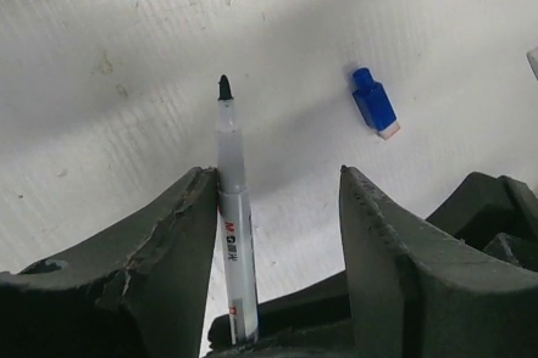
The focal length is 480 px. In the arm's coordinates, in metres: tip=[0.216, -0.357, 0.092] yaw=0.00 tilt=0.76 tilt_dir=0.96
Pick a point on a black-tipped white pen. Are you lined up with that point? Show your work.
Black-tipped white pen: at (234, 199)
Going straight down, the gripper lands at: (199, 118)
Error right in the picture ≈ -0.014 m (measured in the arm's xy plane; from this camera angle, the point appears right of the landing spot)
Error up in the picture ≈ -0.005 m
Picture right, in the arm's axes = (cos(yaw), sin(yaw)) = (cos(0.00), sin(0.00)) = (1.000, 0.000)
Picture up, in the arm's axes = (-sin(yaw), cos(yaw)) = (0.000, 1.000)
Move = error right × picture right + error up × picture up = -0.014 × (1.000, 0.000) + (-0.005) × (0.000, 1.000) = (-0.014, -0.005) m
Target = tip + move = (0.216, -0.357) + (-0.014, -0.005) = (0.202, -0.362) m
Length of the move = √((-0.014)² + (-0.005)²) = 0.015 m
Lined up (within 0.02 m)? 0.015 < 0.02, so yes
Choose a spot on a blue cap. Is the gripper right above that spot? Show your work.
Blue cap: at (370, 95)
Going straight down, the gripper lands at: (199, 118)
Error right in the picture ≈ 0.084 m
Error up in the picture ≈ 0.004 m
Picture right, in the arm's axes = (cos(yaw), sin(yaw)) = (cos(0.00), sin(0.00)) = (1.000, 0.000)
Picture up, in the arm's axes = (-sin(yaw), cos(yaw)) = (0.000, 1.000)
Move = error right × picture right + error up × picture up = 0.084 × (1.000, 0.000) + 0.004 × (0.000, 1.000) = (0.084, 0.004) m
Target = tip + move = (0.216, -0.357) + (0.084, 0.004) = (0.300, -0.353) m
Length of the move = √(0.084² + 0.004²) = 0.084 m
Lined up (within 0.02 m)? 0.084 ≥ 0.02, so no
